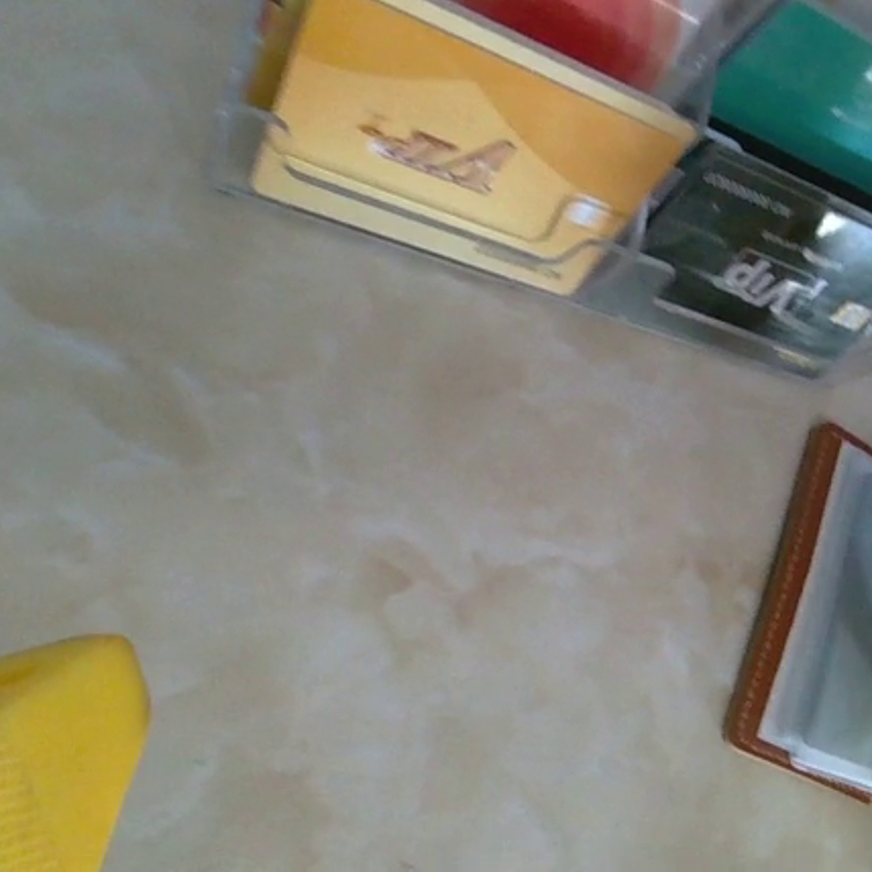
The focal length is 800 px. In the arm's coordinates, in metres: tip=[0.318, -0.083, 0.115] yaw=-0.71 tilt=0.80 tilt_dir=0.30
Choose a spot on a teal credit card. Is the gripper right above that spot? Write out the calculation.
Teal credit card: pixel (805, 86)
Going straight down, the gripper lands at: (325, 618)
Error right in the image ≈ 0.090 m
Error up in the image ≈ 0.124 m
Image right, in the arm's axes = (cos(yaw), sin(yaw)) = (cos(-0.71), sin(-0.71)) = (0.758, -0.652)
Image up, in the arm's axes = (-sin(yaw), cos(yaw)) = (0.652, 0.758)
Move = error right × image right + error up × image up = 0.090 × (0.758, -0.652) + 0.124 × (0.652, 0.758) = (0.149, 0.035) m
Goal = tip + move = (0.318, -0.083) + (0.149, 0.035) = (0.467, -0.048) m
Distance to move = √(0.149² + 0.035²) = 0.153 m
Lined up (within 0.02 m)? 0.153 ≥ 0.02, so no
